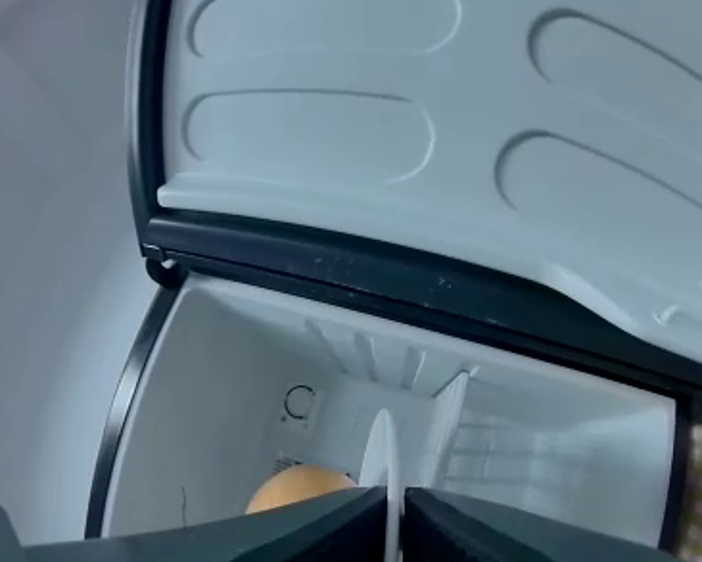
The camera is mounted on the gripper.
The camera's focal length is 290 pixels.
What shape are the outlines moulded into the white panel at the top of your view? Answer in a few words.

Rounded, elongated loops

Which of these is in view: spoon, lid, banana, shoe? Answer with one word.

Lid

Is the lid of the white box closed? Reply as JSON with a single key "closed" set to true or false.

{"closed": false}

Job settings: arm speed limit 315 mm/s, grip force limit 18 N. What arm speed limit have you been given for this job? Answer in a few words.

315 mm/s

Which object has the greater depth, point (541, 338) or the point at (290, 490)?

point (541, 338)

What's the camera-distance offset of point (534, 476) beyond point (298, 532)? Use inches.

8.5 in

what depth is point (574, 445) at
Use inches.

9.1 in

